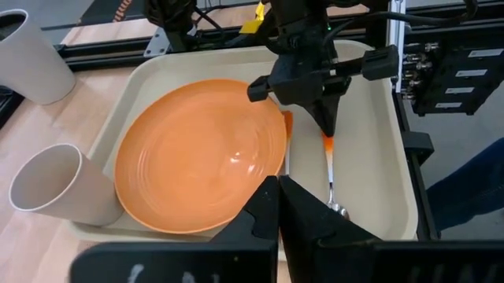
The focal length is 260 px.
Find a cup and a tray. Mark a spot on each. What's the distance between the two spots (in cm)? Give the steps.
Cup: at (64, 199), depth: about 26.1 cm
Tray: at (375, 196), depth: about 30.2 cm
Gap in the image plane: about 34.1 cm
Depth gap = 30.2 - 26.1 = 4.1 cm
Total distance = sqrt(gap in the image plane^2 + depth gap^2) = sqrt(34.1^2 + 4.1^2) = 34.3 cm
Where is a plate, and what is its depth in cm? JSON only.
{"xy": [201, 148], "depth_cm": 38.1}
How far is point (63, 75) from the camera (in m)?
0.507
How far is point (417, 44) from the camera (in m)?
0.430
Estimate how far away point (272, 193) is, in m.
0.083
